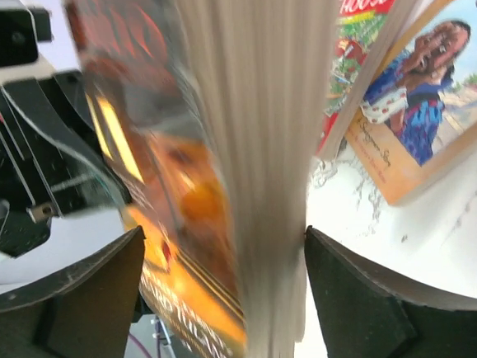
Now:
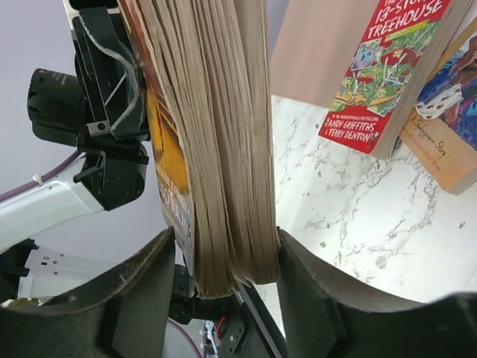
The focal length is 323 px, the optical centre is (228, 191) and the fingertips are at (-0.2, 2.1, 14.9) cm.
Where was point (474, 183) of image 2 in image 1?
[417, 199]
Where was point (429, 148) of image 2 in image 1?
[375, 156]
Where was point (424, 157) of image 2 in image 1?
[370, 165]
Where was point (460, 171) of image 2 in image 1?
[405, 187]
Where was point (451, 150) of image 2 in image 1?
[395, 162]
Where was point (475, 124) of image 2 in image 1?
[420, 137]
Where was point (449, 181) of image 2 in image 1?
[393, 195]
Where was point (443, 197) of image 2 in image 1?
[387, 208]
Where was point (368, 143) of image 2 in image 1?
[315, 144]
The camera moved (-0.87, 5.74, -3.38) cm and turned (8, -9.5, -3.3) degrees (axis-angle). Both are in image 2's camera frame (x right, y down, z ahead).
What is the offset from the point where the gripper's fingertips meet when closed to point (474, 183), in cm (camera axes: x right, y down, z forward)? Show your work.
Same point in image 1: (417, 199)
Lens distortion: small
With the camera's turn undone = (417, 199) rotated by (-8, 9.5, 3.3) degrees = (499, 263)
Shift in y = 263 - 183 = 80 px
Pixels from centre = 263 - 191 = 72 px
Depth = (focal length * move down - pixels from centre * move ahead) / shift = (323 * 5.74 - 72 * (-3.38)) / 80 = (1854.02 - (-243.36)) / 80 = 2097.38 / 80 = 26.2 cm
Right of the camera ≈ 20.2 cm
Down from the camera ≈ -0.6 cm
From the fingertips = (right, down, depth) - fingertips = (20.2, -0.6, 26.2) - (-0.2, 2.1, 14.9) = (20.4, -2.7, 11.3) cm
Between the fingers? no
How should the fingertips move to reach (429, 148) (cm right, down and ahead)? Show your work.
Same point in image 1: (375, 156)
Lens distortion: small
With the camera's turn undone = (375, 156) rotated by (-8, 9.5, 3.3) degrees = (446, 211)
Shift in y = 211 - 148 = 63 px
Pixels from centre = 211 - 191 = 20 px
Depth = (focal length * move down - pixels from centre * move ahead) / shift = (323 * 5.74 - 20 * (-3.38)) / 63 = (1854.02 - (-67.6)) / 63 = 1921.62 / 63 = 30.5 cm
Right of the camera ≈ 19.2 cm
Down from the camera ≈ -4.1 cm
From the fingertips = (right, down, depth) - fingertips = (19.2, -4.1, 30.5) - (-0.2, 2.1, 14.9) = (19.4, -6.2, 15.6) cm
Between the fingers? no
